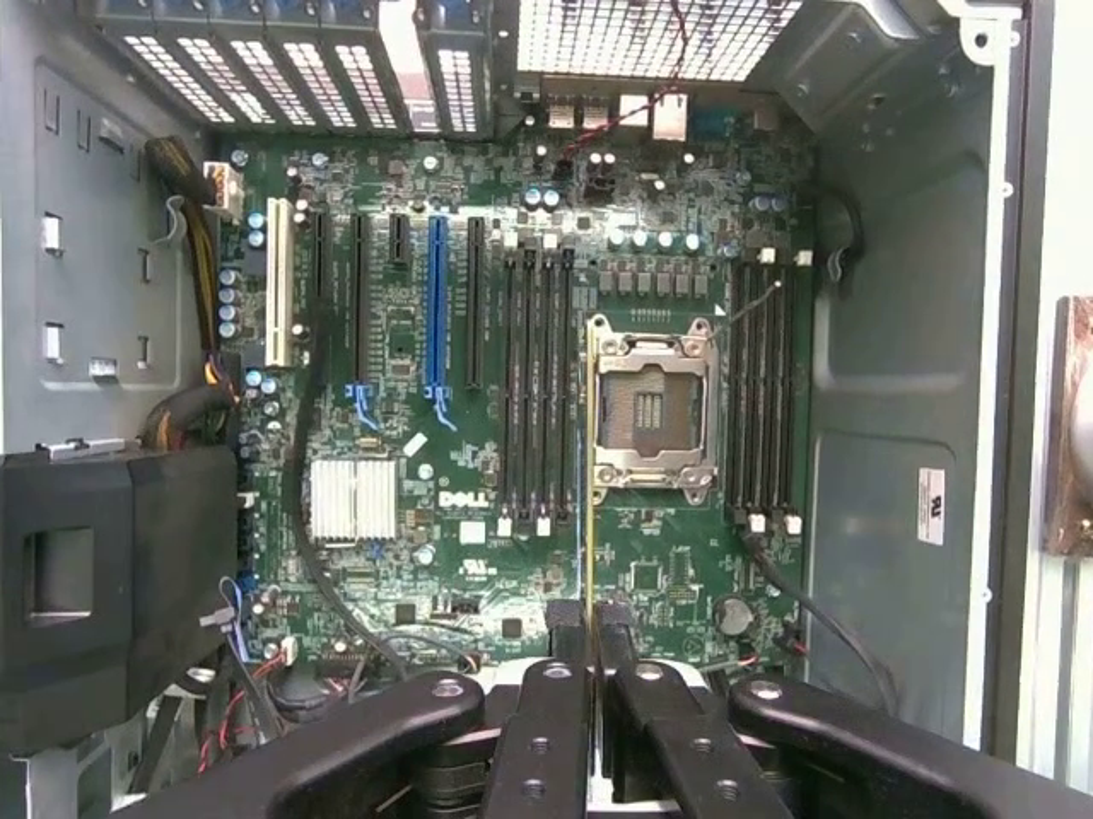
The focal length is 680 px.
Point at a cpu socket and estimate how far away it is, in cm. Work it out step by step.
Pixel: (654, 401)
Opposite edges: (651, 488), (654, 332)
Size in pixels = sqrt((654 - 651)^2 + (488 - 332)^2) = 156 px
Physical size ≈ 8.5 cm
Depth = focal length * physical size / size in pixels = 680 * 8.5 / 156 = 37.1 cm
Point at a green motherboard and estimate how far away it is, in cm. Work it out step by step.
Pixel: (499, 290)
Opposite edges: (246, 390), (806, 390)
Size in pixels = 806 - 246 = 560 px
Physical size ≈ 30.3 cm
Depth = focal length * physical size / size in pixels = 680 * 30.3 / 560 = 36.8 cm
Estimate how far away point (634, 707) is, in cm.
9.7
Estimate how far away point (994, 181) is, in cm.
22.5
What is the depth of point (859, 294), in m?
0.34
